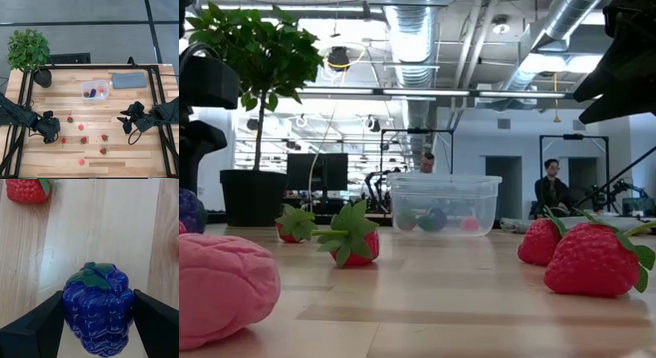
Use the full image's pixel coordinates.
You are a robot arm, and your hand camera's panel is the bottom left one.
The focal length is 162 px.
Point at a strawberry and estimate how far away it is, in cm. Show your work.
Location: (28, 189)
Edge pixels: (6, 191), (50, 191)
Apparent size = 50 - 6 = 44 px
Physical size ≈ 3.2 cm
Distance from the camera = focal length * physical size / apparent size = 162 * 3.2 / 44 = 11.8 cm
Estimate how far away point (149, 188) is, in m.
0.133
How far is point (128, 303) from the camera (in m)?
0.092
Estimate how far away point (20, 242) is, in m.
0.135
